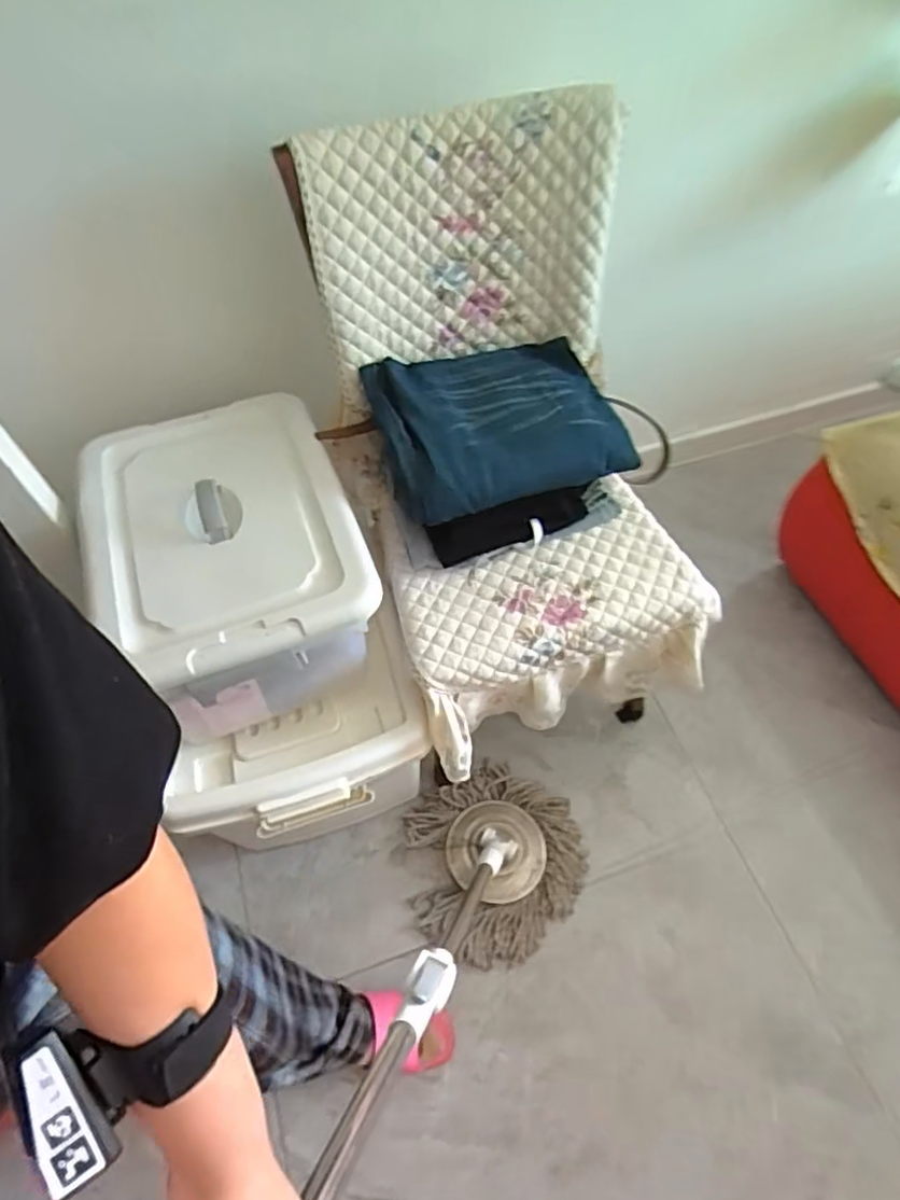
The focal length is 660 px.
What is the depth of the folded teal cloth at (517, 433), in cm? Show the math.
Edge pixels: (391, 475), (618, 415)
Real span ≈ 31.8 cm
Span in the image = √((618 − 391)² + (475 − 415)²) = 235 px
Distance = focal length × real span ÷ span in the image = 660 × 31.8 ÷ 235 = 89.3 cm
